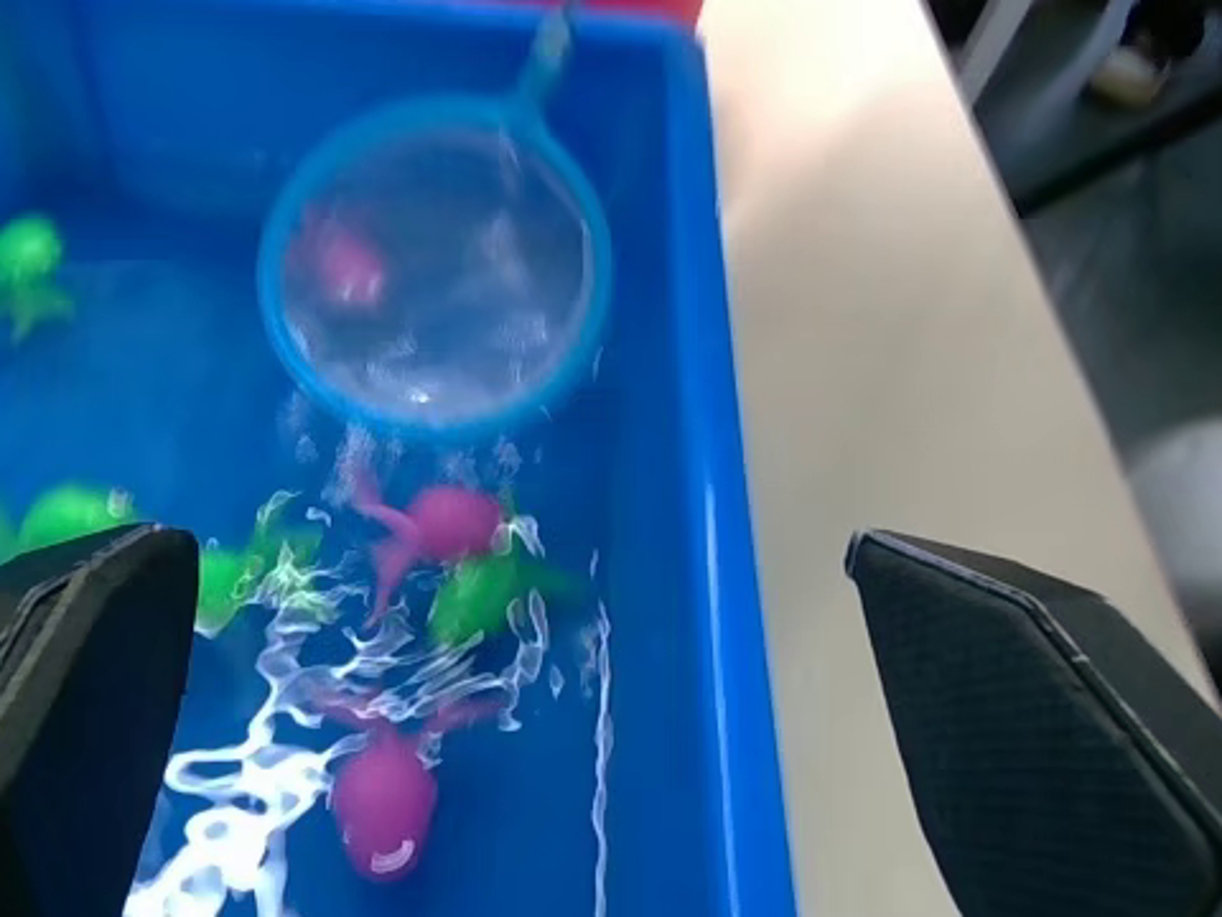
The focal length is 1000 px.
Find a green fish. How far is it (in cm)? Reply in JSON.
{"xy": [479, 592], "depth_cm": 20.1}
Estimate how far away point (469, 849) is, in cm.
17.8
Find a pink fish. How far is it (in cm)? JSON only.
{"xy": [451, 523], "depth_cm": 20.5}
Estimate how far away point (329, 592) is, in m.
0.203
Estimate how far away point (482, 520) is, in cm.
20.6
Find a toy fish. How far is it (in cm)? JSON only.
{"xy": [16, 289], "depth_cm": 24.3}
